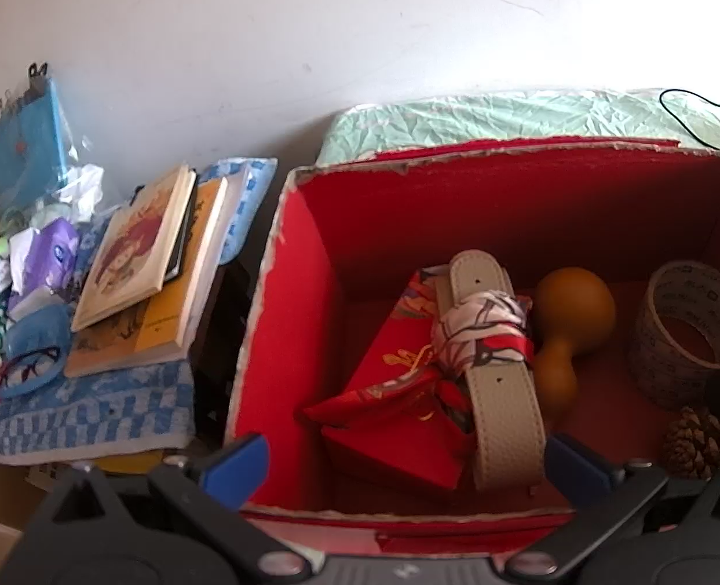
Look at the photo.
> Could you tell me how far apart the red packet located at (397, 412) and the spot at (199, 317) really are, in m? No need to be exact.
0.25
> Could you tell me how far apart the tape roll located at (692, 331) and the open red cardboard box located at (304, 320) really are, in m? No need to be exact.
0.28
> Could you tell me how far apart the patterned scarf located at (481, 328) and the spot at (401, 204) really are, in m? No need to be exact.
0.09
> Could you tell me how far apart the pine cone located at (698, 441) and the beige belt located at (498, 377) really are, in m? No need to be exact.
0.12
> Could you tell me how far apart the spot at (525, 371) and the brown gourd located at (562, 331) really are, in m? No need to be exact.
0.06
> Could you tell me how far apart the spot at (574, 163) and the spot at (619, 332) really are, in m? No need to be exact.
0.13
